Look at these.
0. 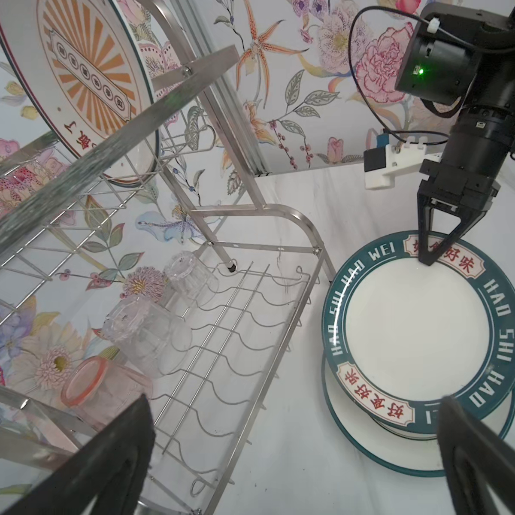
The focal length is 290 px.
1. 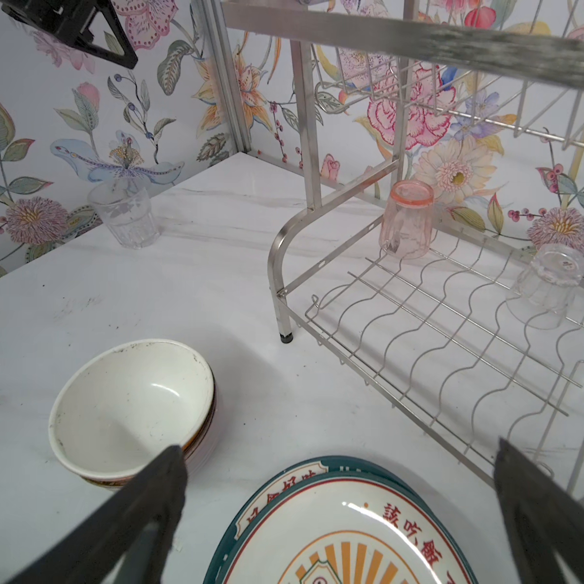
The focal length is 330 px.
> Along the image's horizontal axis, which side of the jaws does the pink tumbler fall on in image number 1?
right
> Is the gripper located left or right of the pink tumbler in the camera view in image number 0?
right
